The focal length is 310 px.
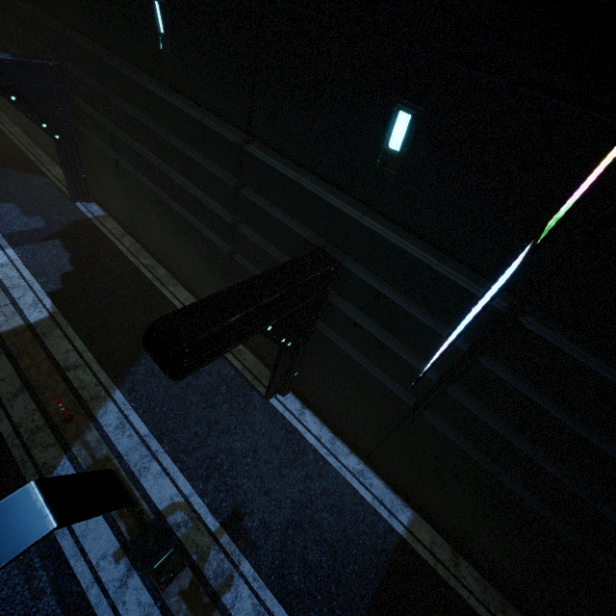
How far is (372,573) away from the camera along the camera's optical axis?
6699mm

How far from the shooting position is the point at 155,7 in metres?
6.48

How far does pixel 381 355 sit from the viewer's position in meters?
6.32

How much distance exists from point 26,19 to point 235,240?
11.4m

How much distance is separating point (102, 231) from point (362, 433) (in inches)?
484

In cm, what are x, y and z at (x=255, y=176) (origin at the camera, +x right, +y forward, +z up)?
(-112, 655, 279)

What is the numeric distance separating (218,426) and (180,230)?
5938 millimetres

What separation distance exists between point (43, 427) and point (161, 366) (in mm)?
5700

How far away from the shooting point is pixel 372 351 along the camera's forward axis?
6445 millimetres

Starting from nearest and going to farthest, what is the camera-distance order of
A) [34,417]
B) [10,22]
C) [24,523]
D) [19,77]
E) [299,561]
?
[24,523], [299,561], [34,417], [19,77], [10,22]

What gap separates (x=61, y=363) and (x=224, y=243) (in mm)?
5401

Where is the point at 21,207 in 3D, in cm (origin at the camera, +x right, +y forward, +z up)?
(-1125, 1210, 395)

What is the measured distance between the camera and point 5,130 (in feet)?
52.1

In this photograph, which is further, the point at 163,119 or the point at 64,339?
the point at 64,339

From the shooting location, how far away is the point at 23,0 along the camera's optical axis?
1089cm

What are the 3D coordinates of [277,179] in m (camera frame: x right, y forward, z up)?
(-0.61, 6.19, 2.58)

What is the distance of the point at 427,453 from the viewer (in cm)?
691

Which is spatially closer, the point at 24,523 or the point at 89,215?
the point at 24,523

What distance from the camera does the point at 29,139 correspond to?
15875mm

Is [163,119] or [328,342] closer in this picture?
[328,342]

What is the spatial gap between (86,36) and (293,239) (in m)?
9.67

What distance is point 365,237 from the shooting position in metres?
5.43

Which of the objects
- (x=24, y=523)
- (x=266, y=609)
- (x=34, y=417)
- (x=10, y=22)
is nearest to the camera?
(x=24, y=523)
